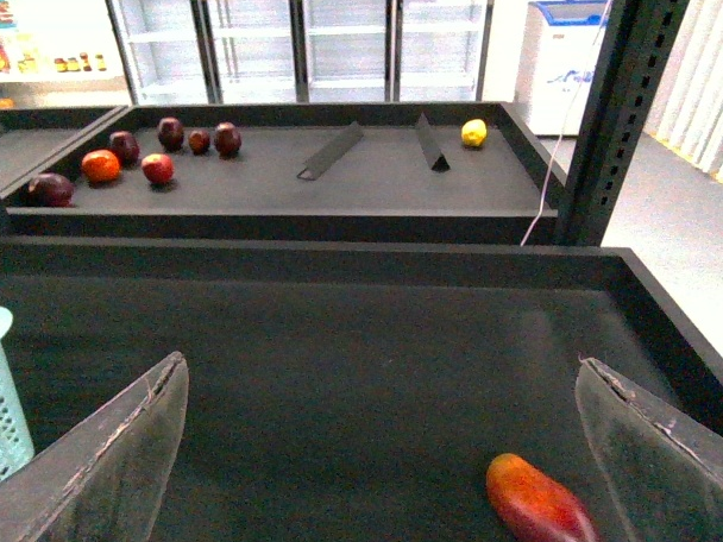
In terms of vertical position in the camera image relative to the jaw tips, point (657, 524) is further down.
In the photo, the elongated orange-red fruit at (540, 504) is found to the right of the gripper.
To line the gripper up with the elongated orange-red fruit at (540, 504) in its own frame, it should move 17.9 cm right and 34.8 cm down.
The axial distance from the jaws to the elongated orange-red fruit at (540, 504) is 19.8 cm.
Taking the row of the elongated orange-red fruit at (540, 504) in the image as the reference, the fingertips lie above it.
